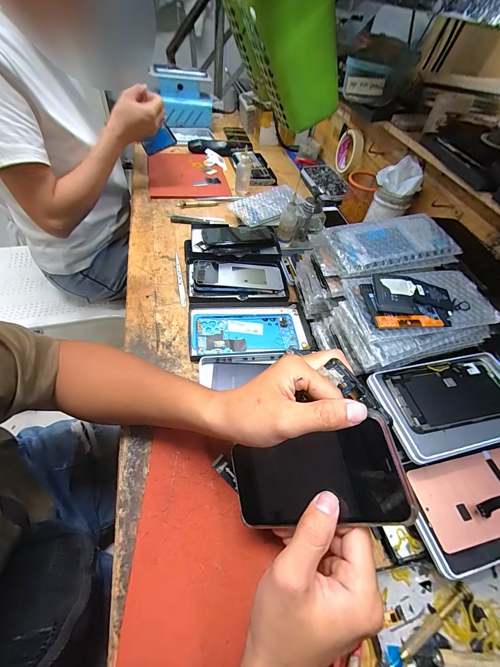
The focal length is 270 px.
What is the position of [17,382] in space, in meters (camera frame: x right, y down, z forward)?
(-0.231, 0.048, 0.271)

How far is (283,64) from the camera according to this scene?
242mm

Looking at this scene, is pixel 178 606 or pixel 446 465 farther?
pixel 446 465

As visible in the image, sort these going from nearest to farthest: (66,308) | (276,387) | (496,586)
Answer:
(276,387), (496,586), (66,308)

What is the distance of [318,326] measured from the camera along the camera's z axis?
0.402 metres

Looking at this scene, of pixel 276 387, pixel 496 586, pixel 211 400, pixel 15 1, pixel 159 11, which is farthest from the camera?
pixel 159 11

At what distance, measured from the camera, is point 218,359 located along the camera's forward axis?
0.396 m

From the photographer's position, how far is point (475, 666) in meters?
0.234

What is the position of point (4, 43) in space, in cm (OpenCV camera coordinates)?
(-36.6, -43.3, 40.6)

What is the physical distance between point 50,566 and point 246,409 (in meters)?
0.292

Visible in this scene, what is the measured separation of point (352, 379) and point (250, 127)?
1021 millimetres

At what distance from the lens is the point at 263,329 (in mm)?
446

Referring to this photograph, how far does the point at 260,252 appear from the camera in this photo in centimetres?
53.3

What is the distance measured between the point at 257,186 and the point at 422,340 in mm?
604

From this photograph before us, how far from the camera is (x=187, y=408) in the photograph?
0.254m

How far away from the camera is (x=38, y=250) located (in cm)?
64.2

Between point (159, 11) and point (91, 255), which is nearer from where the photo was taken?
point (91, 255)

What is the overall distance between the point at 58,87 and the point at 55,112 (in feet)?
0.238

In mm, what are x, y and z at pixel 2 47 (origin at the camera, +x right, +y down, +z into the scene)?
(-364, -419, 400)

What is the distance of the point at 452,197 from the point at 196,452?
0.563m

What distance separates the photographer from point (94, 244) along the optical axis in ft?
2.161

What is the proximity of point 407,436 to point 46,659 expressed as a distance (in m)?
0.367

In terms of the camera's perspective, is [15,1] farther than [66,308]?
No
